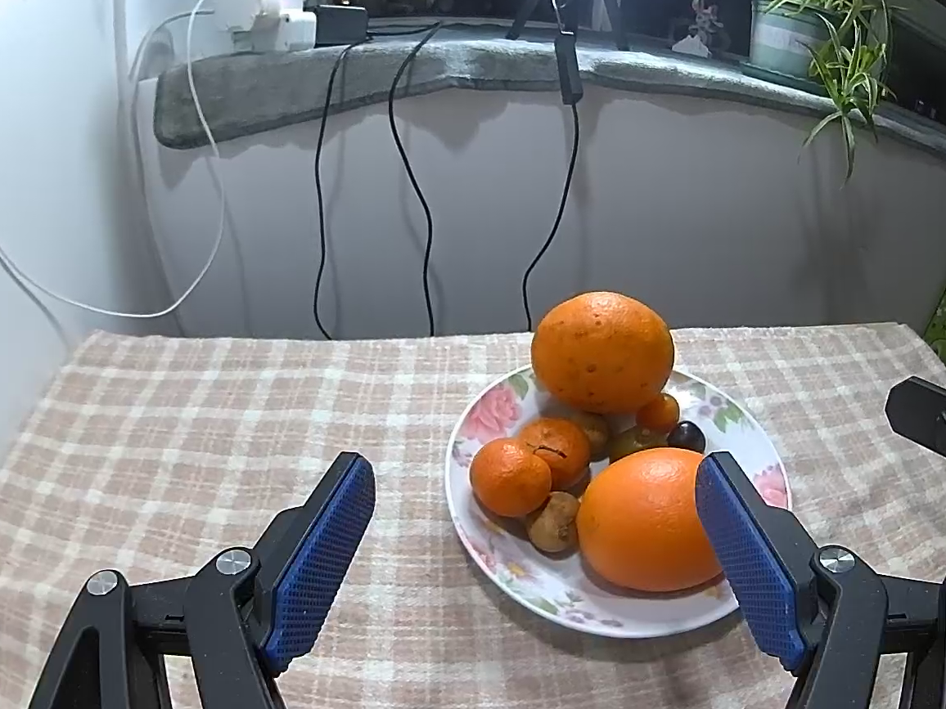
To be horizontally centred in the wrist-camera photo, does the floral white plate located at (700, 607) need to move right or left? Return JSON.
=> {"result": "left"}
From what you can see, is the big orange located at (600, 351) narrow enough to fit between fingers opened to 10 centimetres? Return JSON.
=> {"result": true}
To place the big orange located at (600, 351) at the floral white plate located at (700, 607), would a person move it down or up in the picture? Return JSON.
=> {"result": "down"}
